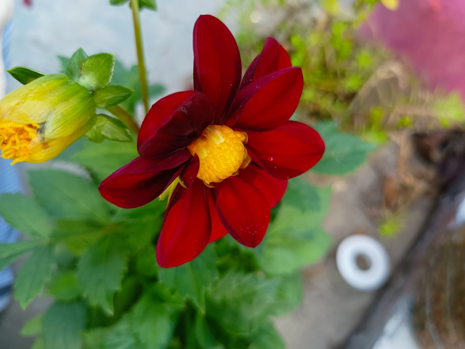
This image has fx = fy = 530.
How distant is the yellow flower center at pixel (220, 153) from pixel (216, 80)? Use mm.
about 23 mm
Does the dark red petal at pixel (215, 64) sit beyond the 250 mm mark from the camera?
nope
In this image, is the green sepal at pixel (109, 130) over 90 mm away from the camera?
yep
How far away from the viewer does the red dahlia sit? Use mm.
about 174 mm
